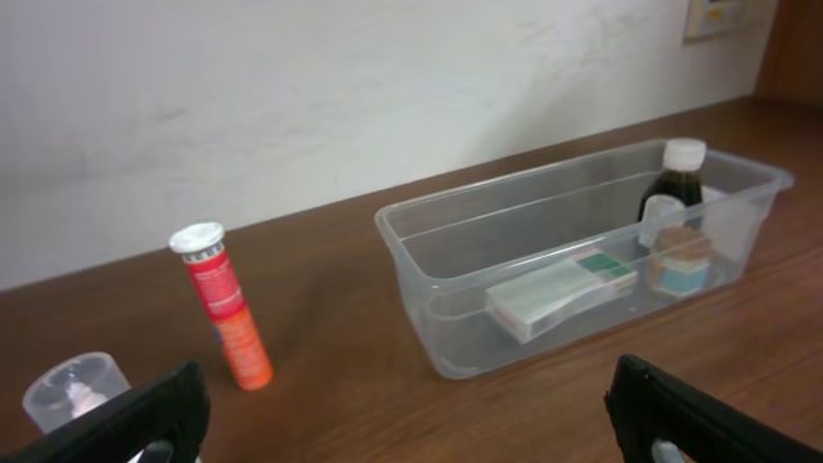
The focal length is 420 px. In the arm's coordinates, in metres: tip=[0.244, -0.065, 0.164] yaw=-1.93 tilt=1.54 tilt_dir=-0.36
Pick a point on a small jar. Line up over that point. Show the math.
Small jar: at (678, 265)
Where the gripper would land: below the picture
Gap right in the picture ≈ 0.204 m
Gap up in the picture ≈ 0.216 m
Picture right, in the arm's axes = (cos(yaw), sin(yaw)) = (cos(-1.93), sin(-1.93)) = (-0.352, -0.936)
Picture up, in the arm's axes = (-sin(yaw), cos(yaw)) = (0.936, -0.352)
Move = gap right × picture right + gap up × picture up = 0.204 × (-0.352, -0.936) + 0.216 × (0.936, -0.352) = (0.130, -0.267) m
Target = tip + move = (0.244, -0.065) + (0.130, -0.267) = (0.374, -0.332) m
Distance to move = √(0.130² + (-0.267)²) = 0.297 m
Lined up before the move (within 0.02 m)? 0.297 ≥ 0.02, so no
